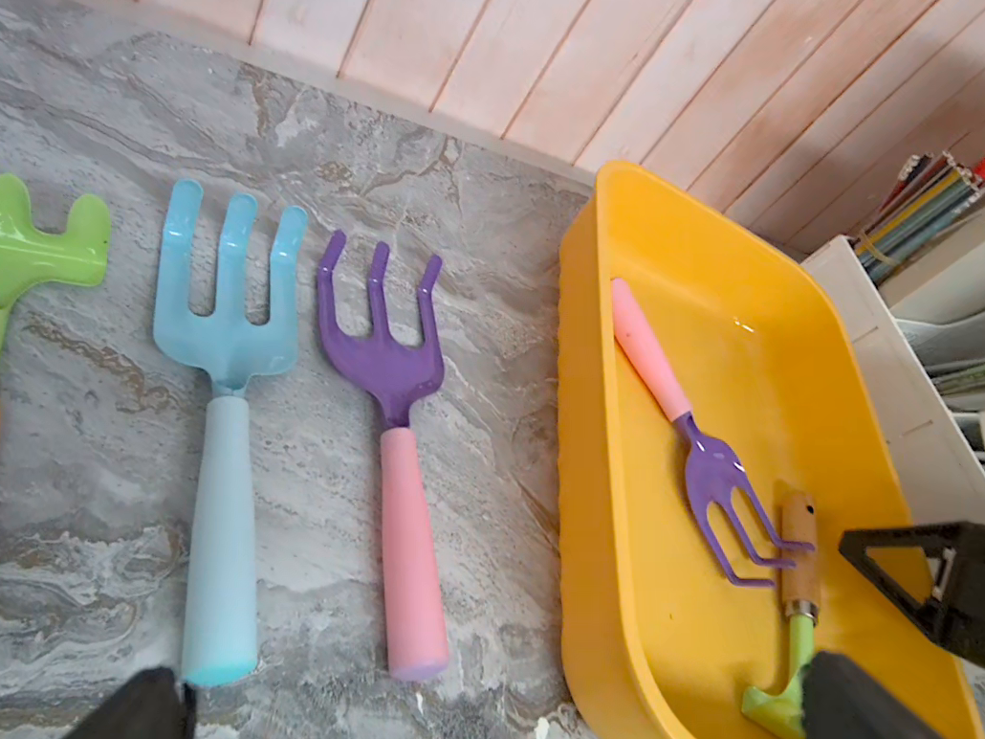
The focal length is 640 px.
Q: If this photo were rotated 180 degrees, which side would the light blue rake near column 236, row 349 be on, left or right?
A: right
Q: If sunlight bounced off a mirror at the small green hand rake near column 1, row 254 and landed on the light blue rake near column 236, row 349, which way in the frame would the reflected light travel, left or right?
A: right
Q: Which answer, right or left, is the mistaken side of the gripper where the small green hand rake near column 1, row 254 sits in the camera view?
A: right
